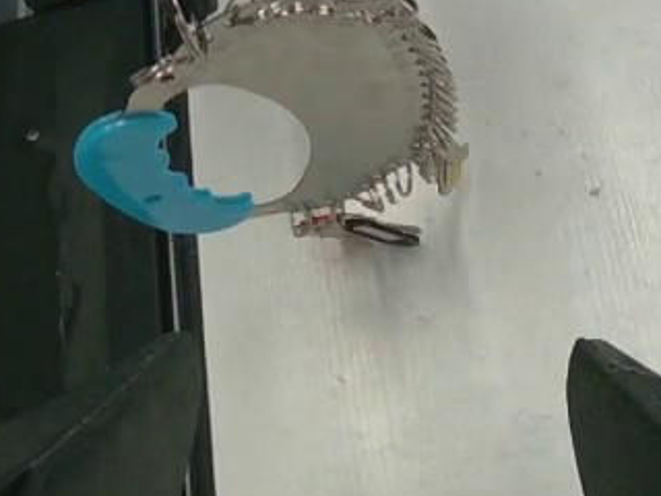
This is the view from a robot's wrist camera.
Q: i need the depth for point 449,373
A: Roughly 16.2 inches
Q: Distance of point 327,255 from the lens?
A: Roughly 17.6 inches
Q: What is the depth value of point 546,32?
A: Roughly 17.2 inches
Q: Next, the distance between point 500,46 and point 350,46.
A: Roughly 9.3 inches
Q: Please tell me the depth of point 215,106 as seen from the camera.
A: Roughly 19.3 inches
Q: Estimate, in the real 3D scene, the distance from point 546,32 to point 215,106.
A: Roughly 7.7 inches
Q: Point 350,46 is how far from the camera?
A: Roughly 9.1 inches
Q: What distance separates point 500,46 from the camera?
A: Roughly 17.5 inches
